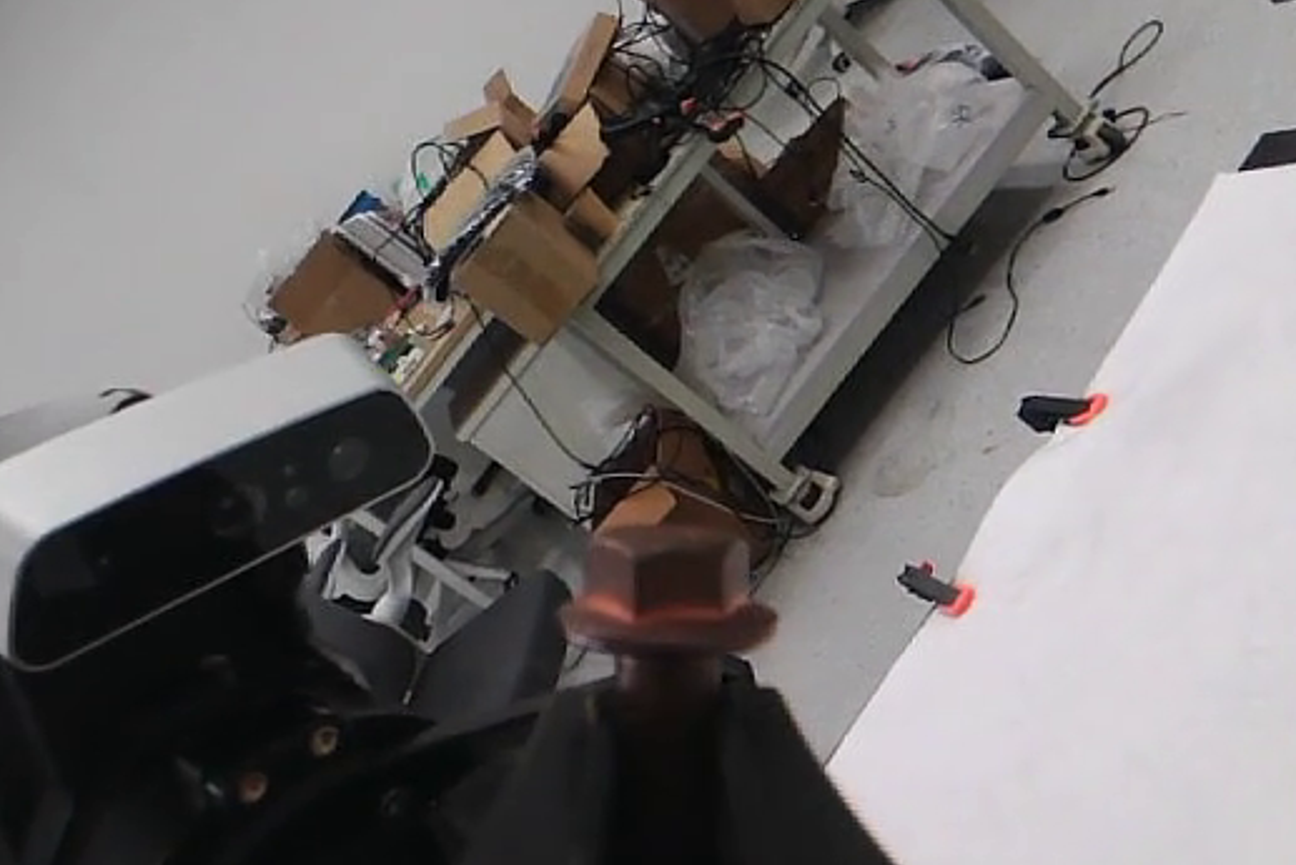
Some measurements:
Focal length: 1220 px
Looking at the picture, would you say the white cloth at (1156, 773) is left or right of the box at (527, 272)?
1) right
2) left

1

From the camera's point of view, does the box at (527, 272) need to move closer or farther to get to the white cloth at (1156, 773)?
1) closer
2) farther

1

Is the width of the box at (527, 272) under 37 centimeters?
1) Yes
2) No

1

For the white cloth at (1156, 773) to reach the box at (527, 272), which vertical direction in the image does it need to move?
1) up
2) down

1

